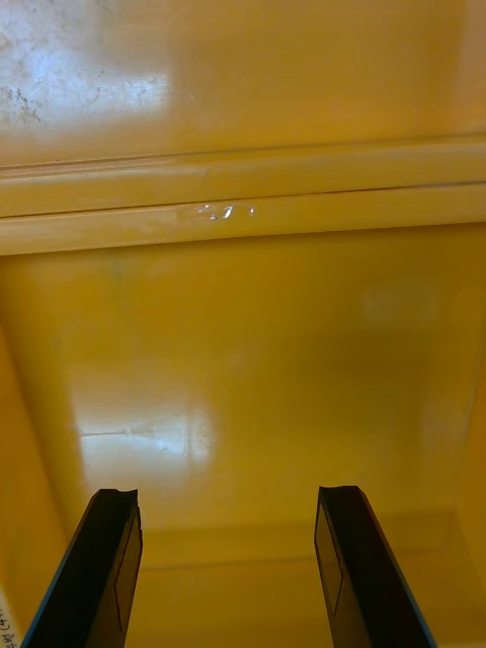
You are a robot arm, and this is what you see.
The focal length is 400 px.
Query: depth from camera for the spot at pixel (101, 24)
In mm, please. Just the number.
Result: 190
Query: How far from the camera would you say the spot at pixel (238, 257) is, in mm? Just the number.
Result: 231
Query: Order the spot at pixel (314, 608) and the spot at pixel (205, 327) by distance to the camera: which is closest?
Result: spot at pixel (205, 327)
